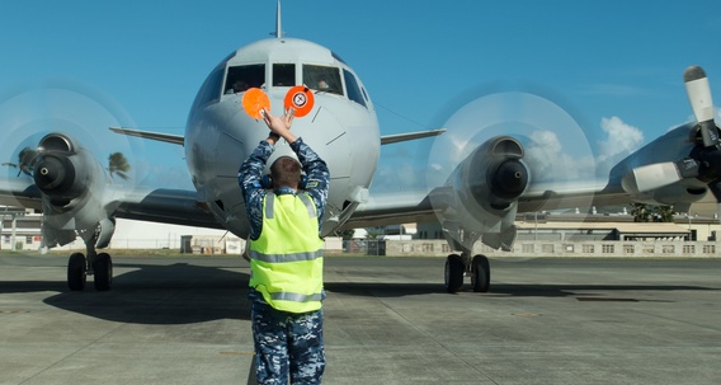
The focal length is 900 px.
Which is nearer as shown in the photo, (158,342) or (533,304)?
(158,342)

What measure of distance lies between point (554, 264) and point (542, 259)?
11.4 meters

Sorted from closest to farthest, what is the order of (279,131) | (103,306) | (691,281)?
1. (279,131)
2. (103,306)
3. (691,281)

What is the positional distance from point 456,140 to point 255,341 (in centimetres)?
1200

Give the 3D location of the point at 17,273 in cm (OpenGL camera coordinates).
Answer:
(-1088, -260, -2776)

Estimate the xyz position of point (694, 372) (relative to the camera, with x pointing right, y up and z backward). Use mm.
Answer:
(3062, -1652, -8746)

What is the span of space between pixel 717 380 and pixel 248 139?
5753 mm

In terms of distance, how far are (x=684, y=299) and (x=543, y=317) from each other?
234 inches

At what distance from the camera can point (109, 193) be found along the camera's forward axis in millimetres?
16722

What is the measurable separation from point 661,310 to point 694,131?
12.5 feet

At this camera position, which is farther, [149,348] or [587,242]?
[587,242]

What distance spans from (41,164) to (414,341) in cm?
795

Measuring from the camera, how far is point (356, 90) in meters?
14.0

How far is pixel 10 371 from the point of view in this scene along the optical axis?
812 centimetres

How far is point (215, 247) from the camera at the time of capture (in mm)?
69270

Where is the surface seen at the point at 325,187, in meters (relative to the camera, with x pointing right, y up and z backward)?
(-0.23, 0.03, -5.85)

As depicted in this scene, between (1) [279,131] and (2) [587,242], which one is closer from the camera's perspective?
(1) [279,131]

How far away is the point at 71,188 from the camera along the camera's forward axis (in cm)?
1569

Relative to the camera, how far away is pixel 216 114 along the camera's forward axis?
40.5 feet

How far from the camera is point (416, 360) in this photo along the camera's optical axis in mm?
9263

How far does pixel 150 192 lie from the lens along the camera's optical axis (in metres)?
17.1

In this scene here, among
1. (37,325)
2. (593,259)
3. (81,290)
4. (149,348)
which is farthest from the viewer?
(593,259)

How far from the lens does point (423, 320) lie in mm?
13277
